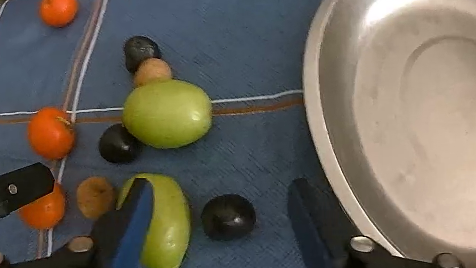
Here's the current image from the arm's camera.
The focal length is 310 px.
Which half of a non-mirrored copy of this photo contains the part of the empty steel plate at x=456, y=113, left or right?
A: right
B: left

A

Using clock directions with 12 straight ahead, is the empty steel plate at x=456, y=113 nearer 3 o'clock or 9 o'clock for someone behind the camera facing the same way?
A: 9 o'clock
B: 3 o'clock

B

